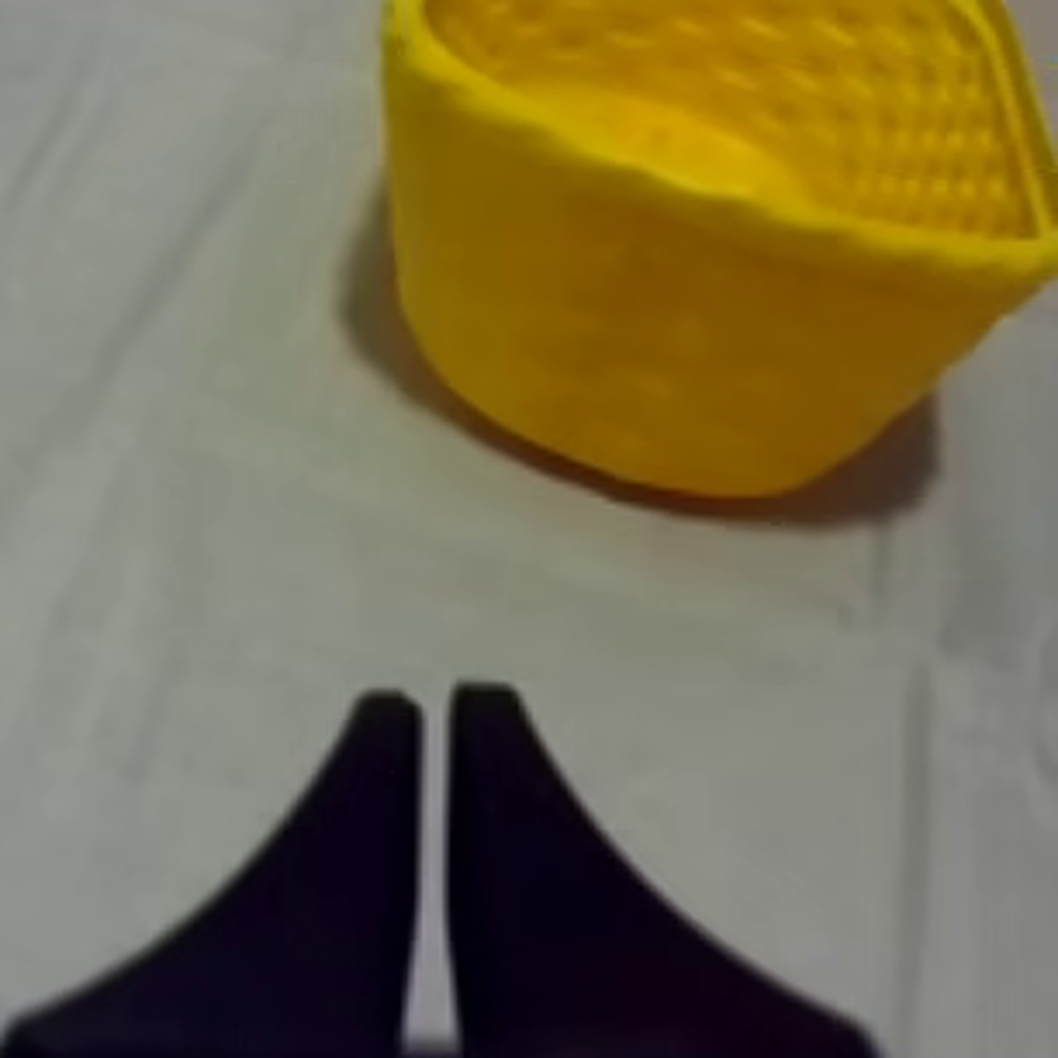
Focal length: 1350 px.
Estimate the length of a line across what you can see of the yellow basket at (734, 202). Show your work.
Physical size: about 15.5 cm
Opposite edges: (390, 21), (990, 321)
Apparent size = sqrt((990 - 390)^2 + (321 - 21)^2) = 671 px
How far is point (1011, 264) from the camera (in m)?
0.288
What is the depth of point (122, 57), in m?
0.438
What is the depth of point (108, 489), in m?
0.319
